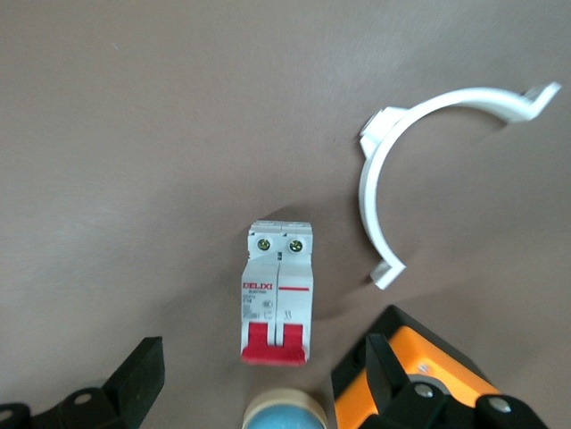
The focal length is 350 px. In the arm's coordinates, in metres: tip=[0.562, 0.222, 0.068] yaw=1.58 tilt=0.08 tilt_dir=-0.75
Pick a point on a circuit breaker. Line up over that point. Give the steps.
Circuit breaker: at (277, 290)
Spot straight below the gripper: (266, 332)
Error right in the picture ≈ 0.005 m
Error up in the picture ≈ 0.021 m
Picture right, in the arm's axes = (cos(yaw), sin(yaw)) = (cos(1.58), sin(1.58)) = (-0.009, 1.000)
Picture up, in the arm's axes = (-sin(yaw), cos(yaw)) = (-1.000, -0.009)
Move = error right * picture right + error up * picture up = 0.005 * (-0.009, 1.000) + 0.021 * (-1.000, -0.009) = (-0.021, 0.005) m
Target = tip + move = (0.562, 0.222) + (-0.021, 0.005) = (0.541, 0.227) m
Distance to move = sqrt((-0.021)^2 + 0.005^2) = 0.022 m
Lined up before the move (within 0.02 m)? 0.022 >= 0.02, so no
